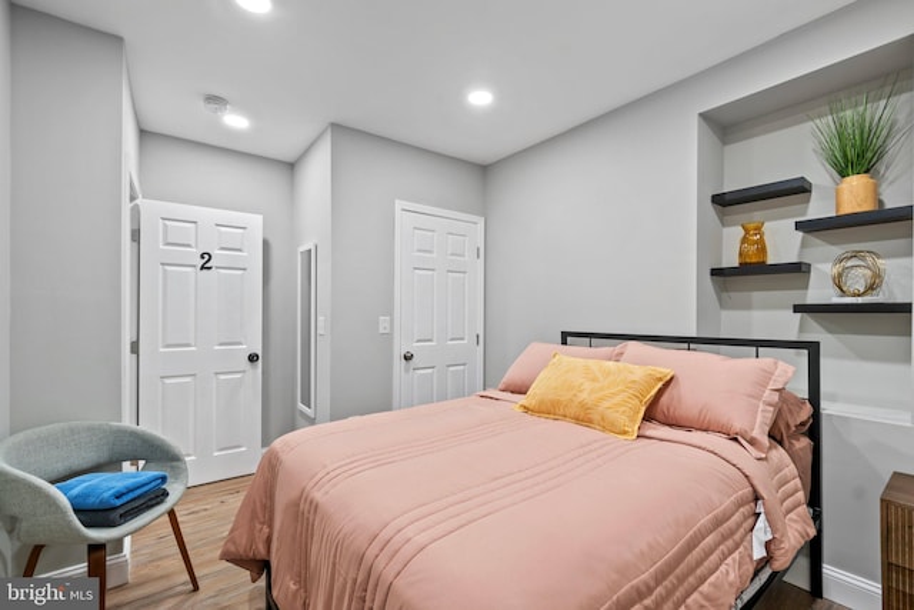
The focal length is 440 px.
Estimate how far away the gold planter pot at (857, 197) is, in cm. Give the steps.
Opposite edges: (835, 195), (878, 195)
Real span: about 20.2 cm
Span in pixels = 878 - 835 = 43 px
Distance from the camera = focal length * real span / span in pixels = 440 * 20.2 / 43 = 206.7 cm
